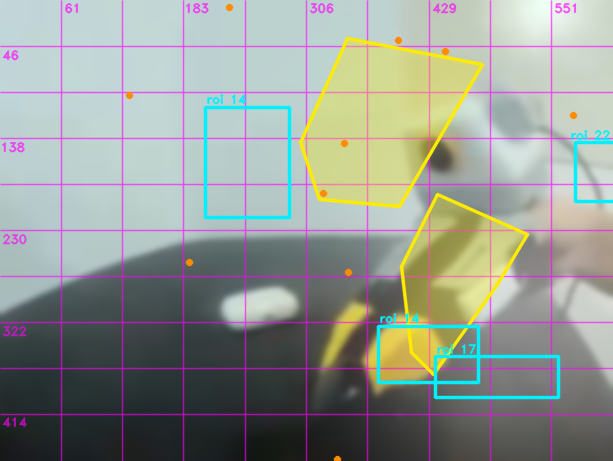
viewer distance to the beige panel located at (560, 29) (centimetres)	51.8
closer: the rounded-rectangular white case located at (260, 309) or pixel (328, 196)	rounded-rectangular white case located at (260, 309)
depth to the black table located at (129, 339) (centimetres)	27.9
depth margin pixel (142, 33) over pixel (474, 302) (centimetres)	49.5
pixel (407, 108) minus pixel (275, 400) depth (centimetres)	46.3
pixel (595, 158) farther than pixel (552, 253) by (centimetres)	31.6
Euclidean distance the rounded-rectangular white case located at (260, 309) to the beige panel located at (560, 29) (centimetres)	69.2
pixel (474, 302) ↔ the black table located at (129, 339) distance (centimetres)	26.0
